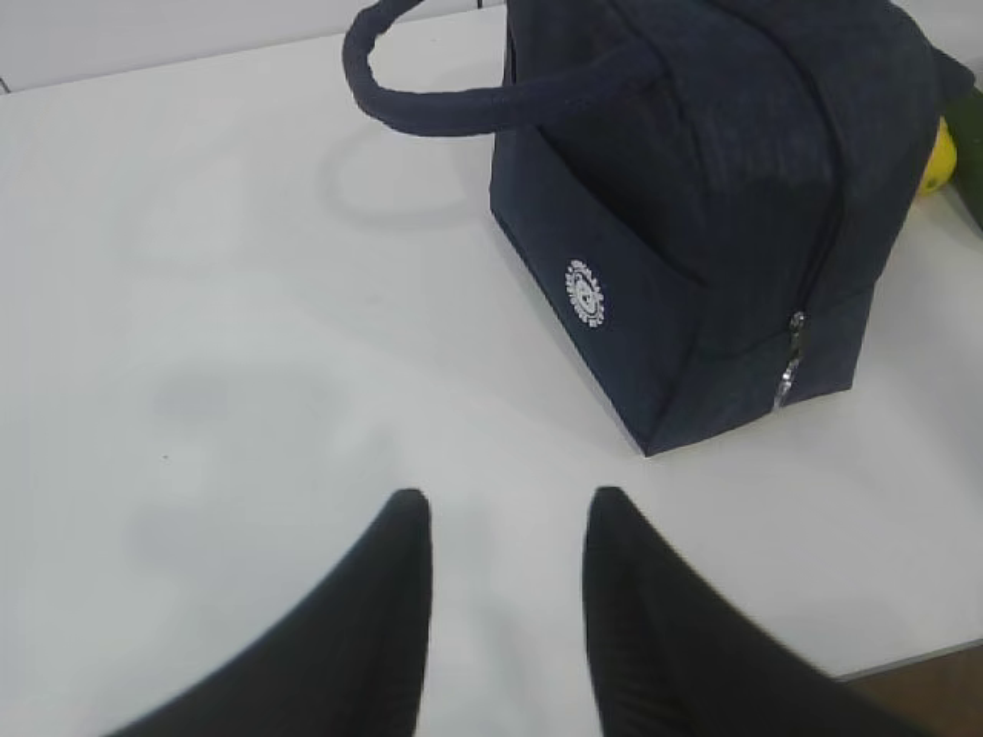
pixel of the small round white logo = (585, 292)
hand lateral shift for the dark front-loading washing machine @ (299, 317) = not in this picture
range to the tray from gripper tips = not in this picture
